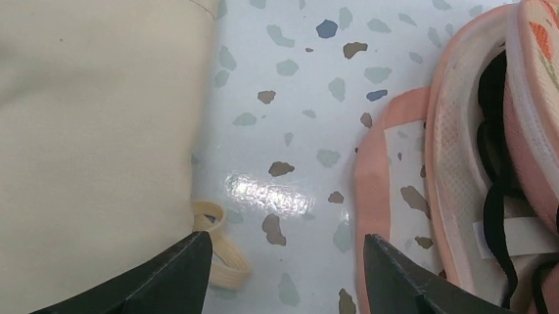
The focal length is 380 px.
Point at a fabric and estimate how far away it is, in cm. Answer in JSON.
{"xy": [102, 28], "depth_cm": 16.4}
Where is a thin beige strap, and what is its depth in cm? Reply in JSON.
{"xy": [230, 275], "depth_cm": 18.2}
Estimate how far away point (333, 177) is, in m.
0.234
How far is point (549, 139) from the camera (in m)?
0.166
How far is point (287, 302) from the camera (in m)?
0.214
